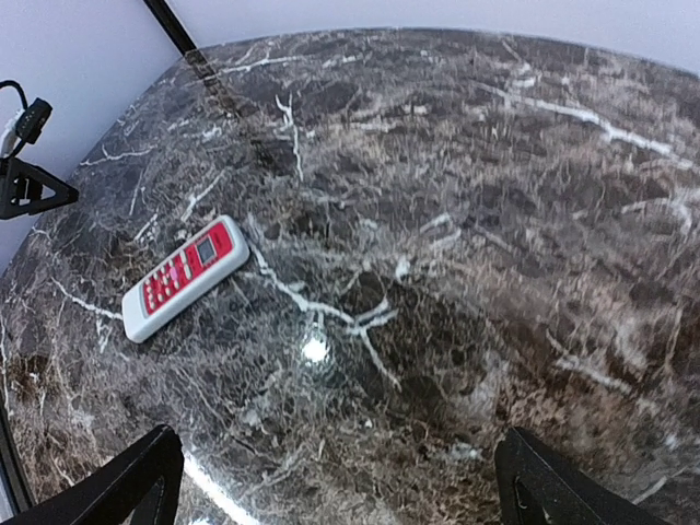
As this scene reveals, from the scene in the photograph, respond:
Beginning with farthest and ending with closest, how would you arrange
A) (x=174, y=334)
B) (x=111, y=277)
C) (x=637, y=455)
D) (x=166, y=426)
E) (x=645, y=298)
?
1. (x=111, y=277)
2. (x=174, y=334)
3. (x=166, y=426)
4. (x=645, y=298)
5. (x=637, y=455)

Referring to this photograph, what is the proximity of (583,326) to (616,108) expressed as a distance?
8.10 inches

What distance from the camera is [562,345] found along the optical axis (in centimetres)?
17.9

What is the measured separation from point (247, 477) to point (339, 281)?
14.3cm

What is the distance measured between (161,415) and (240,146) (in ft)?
0.930

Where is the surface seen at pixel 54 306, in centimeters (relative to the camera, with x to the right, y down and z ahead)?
(-36.8, 5.6, 38.4)

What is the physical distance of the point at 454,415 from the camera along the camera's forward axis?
0.184 meters

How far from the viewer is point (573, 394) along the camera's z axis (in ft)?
0.538

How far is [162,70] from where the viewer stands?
740mm

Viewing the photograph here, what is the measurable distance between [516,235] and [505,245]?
1.1cm

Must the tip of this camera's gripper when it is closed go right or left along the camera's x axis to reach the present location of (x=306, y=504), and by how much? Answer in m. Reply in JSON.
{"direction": "left", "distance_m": 0.019}

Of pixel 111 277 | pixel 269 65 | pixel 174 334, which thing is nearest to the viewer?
pixel 174 334

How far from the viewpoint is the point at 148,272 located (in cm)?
33.6

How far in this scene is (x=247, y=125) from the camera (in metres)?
0.408

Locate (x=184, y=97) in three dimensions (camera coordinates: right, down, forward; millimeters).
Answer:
(-259, -275, 546)

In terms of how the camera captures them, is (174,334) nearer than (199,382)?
No

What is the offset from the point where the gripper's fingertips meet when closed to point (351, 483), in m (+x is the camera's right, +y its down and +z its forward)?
(0.006, 0.069, 0.088)

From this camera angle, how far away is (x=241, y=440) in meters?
0.217

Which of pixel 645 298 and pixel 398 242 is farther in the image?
pixel 398 242

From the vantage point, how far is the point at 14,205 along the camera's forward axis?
0.294 m

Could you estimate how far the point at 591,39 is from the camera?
0.996 feet

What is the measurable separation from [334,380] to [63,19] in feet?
2.805

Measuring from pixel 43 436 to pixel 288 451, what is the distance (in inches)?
11.89

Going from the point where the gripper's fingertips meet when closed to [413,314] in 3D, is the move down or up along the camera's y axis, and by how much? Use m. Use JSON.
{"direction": "up", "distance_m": 0.021}

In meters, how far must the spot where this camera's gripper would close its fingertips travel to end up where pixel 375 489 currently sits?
0.109

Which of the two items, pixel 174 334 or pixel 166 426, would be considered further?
pixel 174 334

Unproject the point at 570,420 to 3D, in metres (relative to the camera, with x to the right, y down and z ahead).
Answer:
(0.120, 0.082, 0.158)
